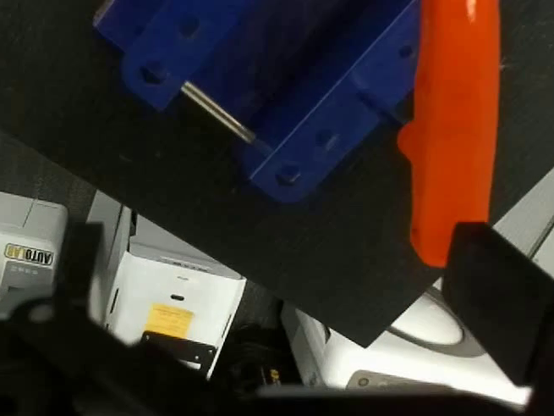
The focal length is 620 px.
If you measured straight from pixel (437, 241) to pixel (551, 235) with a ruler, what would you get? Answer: Roughly 139.7 cm
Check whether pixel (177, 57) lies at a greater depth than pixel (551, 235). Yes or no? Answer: No
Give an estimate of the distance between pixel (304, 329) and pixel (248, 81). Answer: Roughly 103.3 cm
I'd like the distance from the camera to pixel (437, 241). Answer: Roughly 17.7 cm
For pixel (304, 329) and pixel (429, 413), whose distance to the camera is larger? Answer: Pixel (304, 329)
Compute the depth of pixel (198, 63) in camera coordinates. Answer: Roughly 24.0 cm
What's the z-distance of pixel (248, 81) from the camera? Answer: Roughly 31.4 cm
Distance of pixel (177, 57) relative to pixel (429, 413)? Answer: Roughly 17.8 cm
